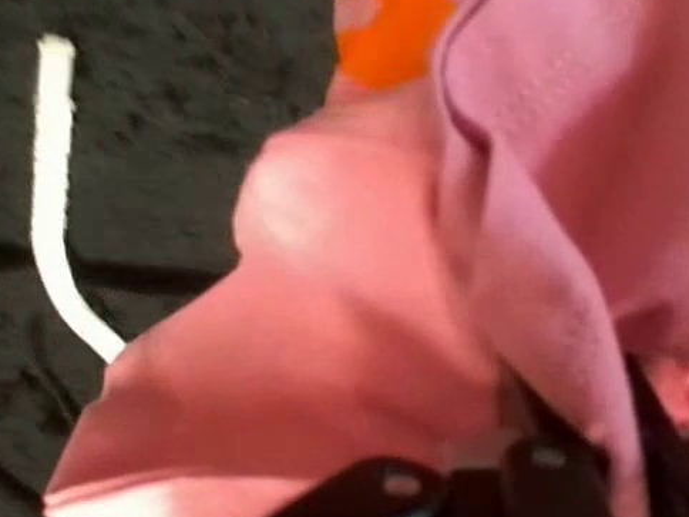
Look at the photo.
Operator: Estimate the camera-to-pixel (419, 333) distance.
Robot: 162 millimetres
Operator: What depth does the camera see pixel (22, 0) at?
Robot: 431 millimetres
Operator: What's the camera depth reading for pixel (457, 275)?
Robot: 161 millimetres
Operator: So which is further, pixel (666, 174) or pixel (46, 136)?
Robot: pixel (46, 136)
